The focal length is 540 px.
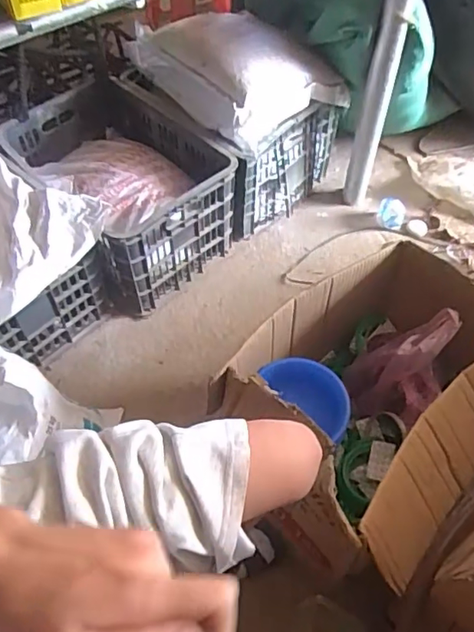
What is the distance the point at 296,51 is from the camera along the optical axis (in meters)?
1.300

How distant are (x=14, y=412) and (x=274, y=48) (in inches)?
39.33

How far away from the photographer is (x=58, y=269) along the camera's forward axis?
3.274ft

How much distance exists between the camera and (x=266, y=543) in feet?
3.142

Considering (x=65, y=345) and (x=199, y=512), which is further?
(x=65, y=345)

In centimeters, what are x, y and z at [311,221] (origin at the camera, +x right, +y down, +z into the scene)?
(20.3, -25.6, 150.7)

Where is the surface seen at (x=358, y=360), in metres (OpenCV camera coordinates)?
(0.234, 0.088, 1.043)

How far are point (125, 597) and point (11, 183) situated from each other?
1021 millimetres

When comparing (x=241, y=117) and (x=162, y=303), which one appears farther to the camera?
(x=162, y=303)

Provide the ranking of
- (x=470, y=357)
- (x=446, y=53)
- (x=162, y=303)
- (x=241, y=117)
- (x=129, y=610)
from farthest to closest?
(x=446, y=53) > (x=162, y=303) > (x=241, y=117) > (x=470, y=357) > (x=129, y=610)

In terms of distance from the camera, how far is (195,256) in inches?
52.91

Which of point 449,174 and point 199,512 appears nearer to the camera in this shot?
point 199,512

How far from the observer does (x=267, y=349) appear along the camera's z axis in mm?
902

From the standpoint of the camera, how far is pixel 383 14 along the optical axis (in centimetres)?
119.3

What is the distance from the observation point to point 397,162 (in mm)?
1627

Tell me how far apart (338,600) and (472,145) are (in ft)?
4.463

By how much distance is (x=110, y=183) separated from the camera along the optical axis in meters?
1.284

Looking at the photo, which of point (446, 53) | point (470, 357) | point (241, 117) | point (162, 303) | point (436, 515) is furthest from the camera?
point (446, 53)

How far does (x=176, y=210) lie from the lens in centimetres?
116.8

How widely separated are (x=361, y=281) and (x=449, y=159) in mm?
835

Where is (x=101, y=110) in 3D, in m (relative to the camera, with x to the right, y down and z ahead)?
(-0.352, -0.531, 1.441)

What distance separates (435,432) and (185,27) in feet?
3.551

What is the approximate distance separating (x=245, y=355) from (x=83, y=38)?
1.271 m
